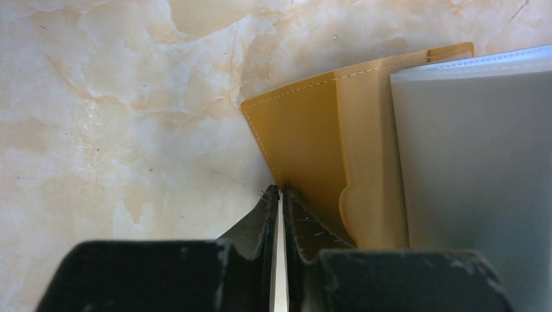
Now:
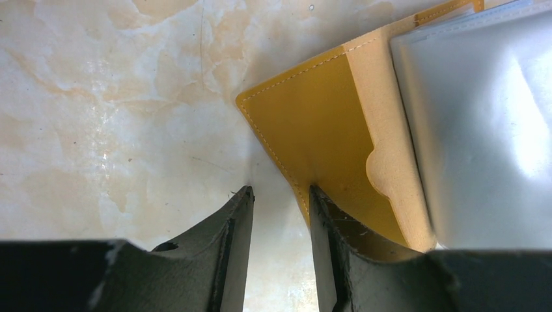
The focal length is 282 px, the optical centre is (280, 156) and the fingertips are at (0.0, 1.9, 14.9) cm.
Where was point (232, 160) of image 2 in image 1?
[250, 175]
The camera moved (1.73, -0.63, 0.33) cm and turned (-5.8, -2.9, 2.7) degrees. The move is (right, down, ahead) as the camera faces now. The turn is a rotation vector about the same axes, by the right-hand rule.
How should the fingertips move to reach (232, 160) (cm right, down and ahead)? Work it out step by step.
Match in image 1: (250, 175)
Lens distortion: small
With the camera's turn undone = (250, 175) rotated by (5.8, 2.9, -2.7) degrees = (265, 147)
Parallax in x = 265 - 232 = 33 px
Pixels from centre = 265 - 280 = -15 px
Depth = (focal length · move right - pixels from centre · move ahead) / parallax = (282 · 1.73 - (-15) · 0.33) / 33 = (487.86 - (-4.95)) / 33 = 492.81 / 33 = 14.9 cm
Right of the camera = (x - centre x) · depth / focal length = (232 - 280) · 14.9 / 282 = -2.5 cm
Down from the camera = (y - centre y) · depth / focal length = (160 - 156) · 14.9 / 282 = 0.2 cm
From the fingertips = (right, down, depth) - fingertips = (-2.5, 0.2, 14.9) - (0.0, 1.9, 14.9) = (-2.5, -1.7, 0.0) cm
Would the fingertips close on that exact spot? maybe
